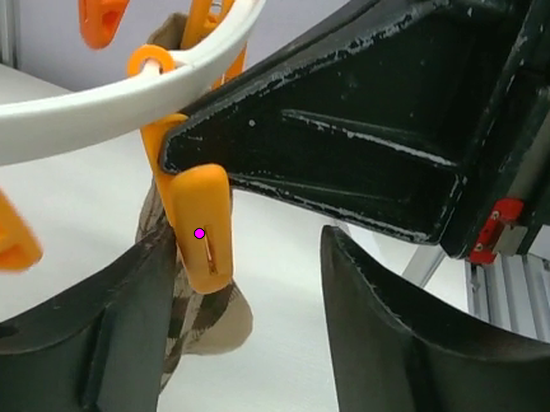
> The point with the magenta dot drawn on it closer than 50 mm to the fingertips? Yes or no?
Yes
